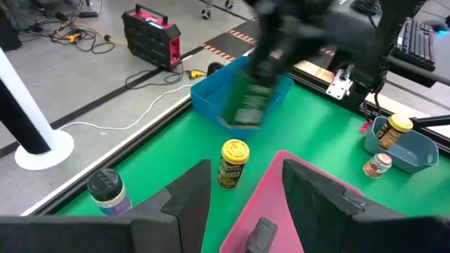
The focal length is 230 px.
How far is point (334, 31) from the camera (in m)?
0.209
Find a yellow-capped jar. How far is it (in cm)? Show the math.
Position in the image: (235, 148)
Opposite edges: (221, 160), (243, 167)
Size in pixels = sqrt((243 - 221)^2 + (167 - 160)^2) = 23 px
Real size ≈ 4.2 cm
Depth = focal length * real size / size in pixels = 230 * 4.2 / 23 = 42.0 cm
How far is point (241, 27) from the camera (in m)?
2.974
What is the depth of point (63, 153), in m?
1.401
